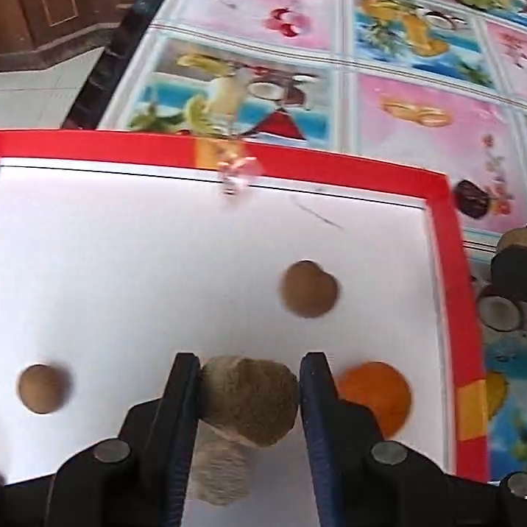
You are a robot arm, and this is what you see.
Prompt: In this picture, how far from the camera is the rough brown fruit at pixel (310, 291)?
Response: It's roughly 7.7 in from the lens.

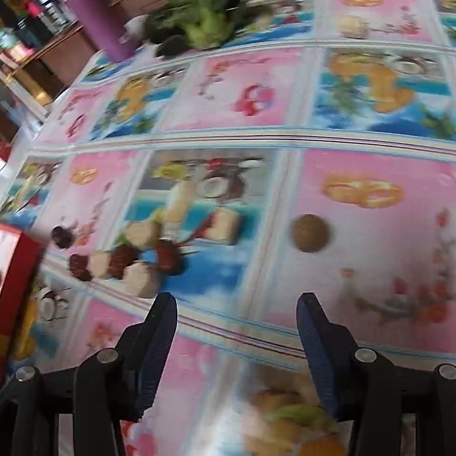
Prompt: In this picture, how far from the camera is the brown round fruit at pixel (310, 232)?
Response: It's roughly 6.4 in from the lens.

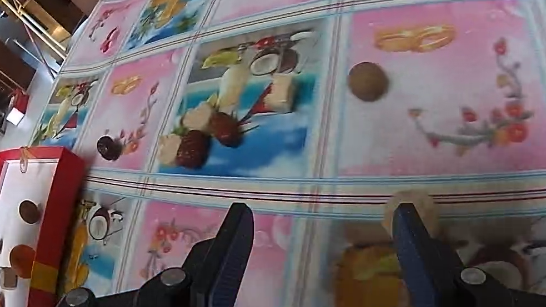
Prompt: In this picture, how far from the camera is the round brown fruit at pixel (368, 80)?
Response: It's roughly 7.7 in from the lens.

